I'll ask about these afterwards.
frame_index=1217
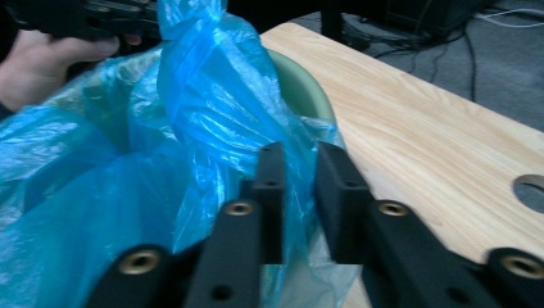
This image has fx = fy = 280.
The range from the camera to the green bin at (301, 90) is 16.6 cm.
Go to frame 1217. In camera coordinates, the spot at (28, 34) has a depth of 22.7 cm.
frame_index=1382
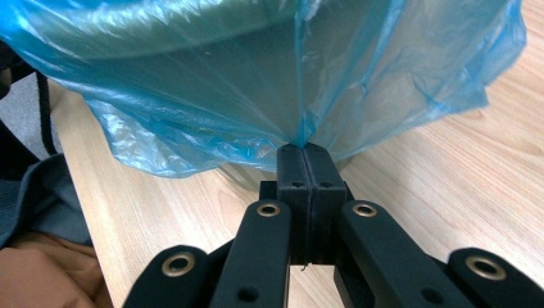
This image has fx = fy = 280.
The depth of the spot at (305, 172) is 8.9 cm.
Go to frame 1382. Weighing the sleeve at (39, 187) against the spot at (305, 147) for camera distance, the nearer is the spot at (305, 147).
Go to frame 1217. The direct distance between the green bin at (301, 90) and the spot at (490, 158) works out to 29.2 cm.
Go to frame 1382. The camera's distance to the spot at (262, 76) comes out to 9.2 cm.
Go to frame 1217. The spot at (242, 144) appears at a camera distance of 11.8 cm.
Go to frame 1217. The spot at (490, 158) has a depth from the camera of 32.6 cm.
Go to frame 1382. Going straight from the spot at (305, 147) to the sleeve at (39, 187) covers 37.1 cm.
